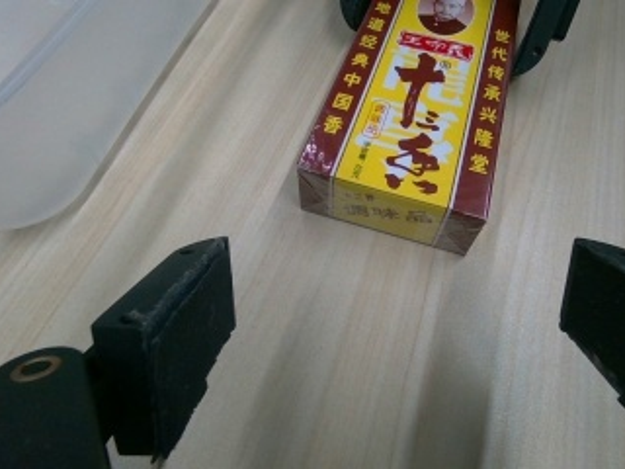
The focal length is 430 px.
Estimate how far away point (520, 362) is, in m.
0.128
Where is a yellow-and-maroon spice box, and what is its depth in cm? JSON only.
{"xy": [397, 161], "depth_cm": 13.1}
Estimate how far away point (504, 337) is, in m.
0.132
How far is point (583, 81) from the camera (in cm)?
19.1
